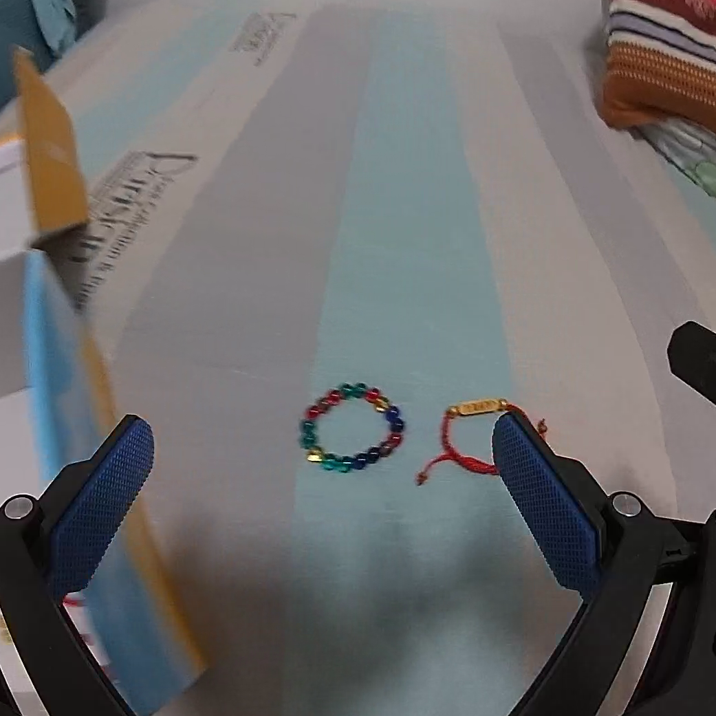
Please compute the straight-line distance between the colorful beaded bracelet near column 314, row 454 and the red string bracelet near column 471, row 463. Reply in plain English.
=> About 9.9 cm.
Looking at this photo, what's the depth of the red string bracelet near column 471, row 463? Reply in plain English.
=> Its depth is about 24.1 cm.
